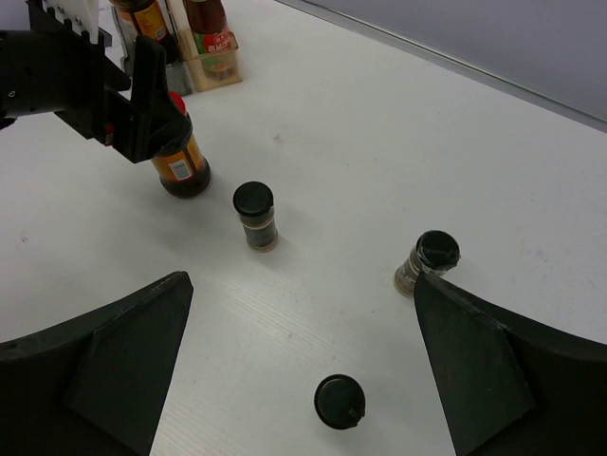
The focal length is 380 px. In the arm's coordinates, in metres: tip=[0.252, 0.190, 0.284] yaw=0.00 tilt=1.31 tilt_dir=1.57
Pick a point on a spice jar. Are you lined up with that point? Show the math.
Spice jar: at (434, 254)
Where the gripper would land if it went straight down: (306, 361)
Gap right in the image: about 0.119 m
Gap up in the image: about 0.082 m
Image right, in the arm's axes = (cos(yaw), sin(yaw)) = (cos(0.00), sin(0.00)) = (1.000, 0.000)
Image up, in the arm's axes = (-sin(yaw), cos(yaw)) = (0.000, 1.000)
Move = gap right * image right + gap up * image up = 0.119 * (1.000, 0.000) + 0.082 * (0.000, 1.000) = (0.119, 0.082) m
Target = tip + move = (0.252, 0.190) + (0.119, 0.082) = (0.371, 0.272) m
Distance to move = sqrt(0.119^2 + 0.082^2) = 0.145 m
Lined up (within 0.02 m)? 0.145 >= 0.02, so no
